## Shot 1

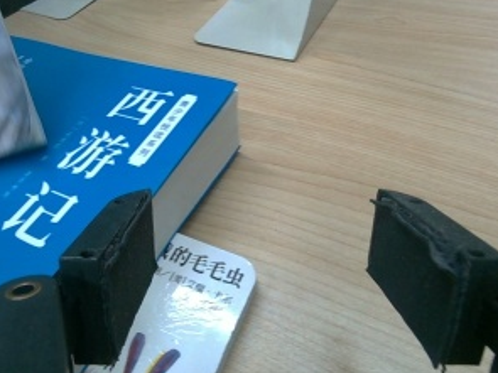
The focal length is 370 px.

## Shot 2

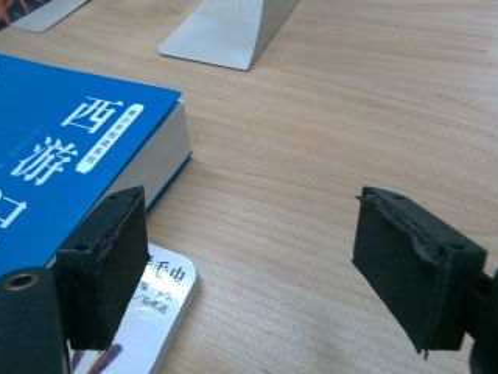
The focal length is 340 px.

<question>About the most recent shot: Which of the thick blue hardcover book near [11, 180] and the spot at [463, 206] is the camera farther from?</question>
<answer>spot at [463, 206]</answer>
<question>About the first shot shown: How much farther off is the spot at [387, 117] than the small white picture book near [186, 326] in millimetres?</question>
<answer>75</answer>
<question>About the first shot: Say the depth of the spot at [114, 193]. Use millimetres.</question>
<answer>136</answer>
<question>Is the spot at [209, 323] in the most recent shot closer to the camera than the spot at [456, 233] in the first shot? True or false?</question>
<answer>false</answer>
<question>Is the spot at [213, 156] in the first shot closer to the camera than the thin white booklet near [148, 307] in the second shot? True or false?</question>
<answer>false</answer>
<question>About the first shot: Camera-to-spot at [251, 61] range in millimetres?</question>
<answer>256</answer>
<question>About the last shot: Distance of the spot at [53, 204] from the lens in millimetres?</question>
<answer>130</answer>
